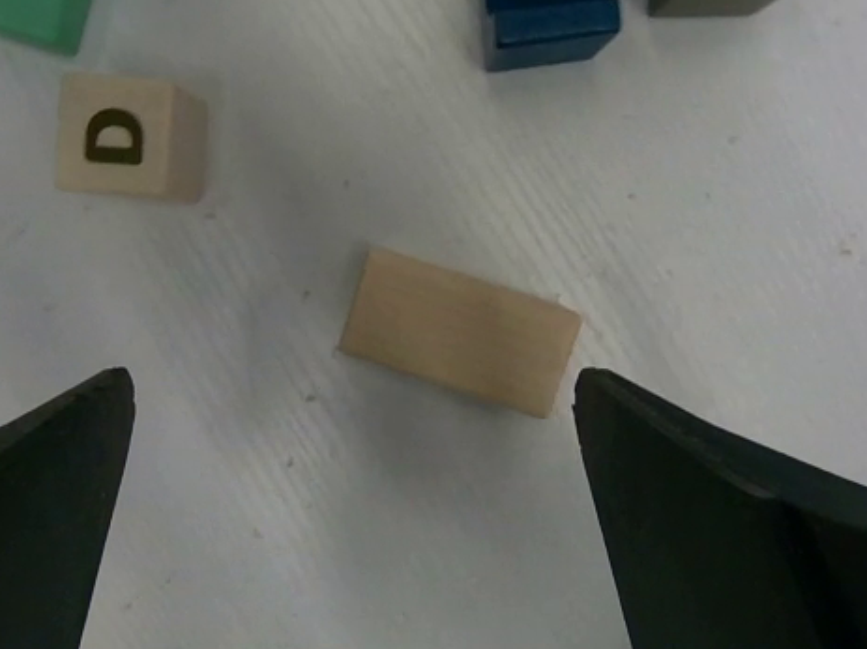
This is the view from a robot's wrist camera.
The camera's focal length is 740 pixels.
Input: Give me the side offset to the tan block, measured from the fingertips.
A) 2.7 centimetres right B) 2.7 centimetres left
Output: A)
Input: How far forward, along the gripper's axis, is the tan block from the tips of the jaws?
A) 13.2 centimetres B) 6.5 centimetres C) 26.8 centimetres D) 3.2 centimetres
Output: D)
